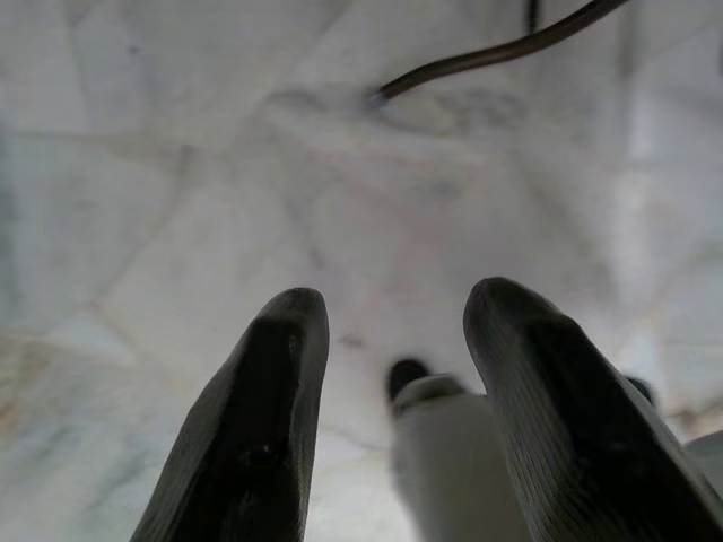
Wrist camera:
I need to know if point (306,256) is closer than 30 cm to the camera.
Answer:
No.
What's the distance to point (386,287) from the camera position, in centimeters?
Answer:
Looks like 64.4 cm.
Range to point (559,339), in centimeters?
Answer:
6.9 cm.
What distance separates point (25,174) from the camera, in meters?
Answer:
0.812 m from the camera.
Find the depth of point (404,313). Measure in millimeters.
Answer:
Around 640 mm.
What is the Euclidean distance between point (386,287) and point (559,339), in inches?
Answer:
Estimated: 22.7 in.
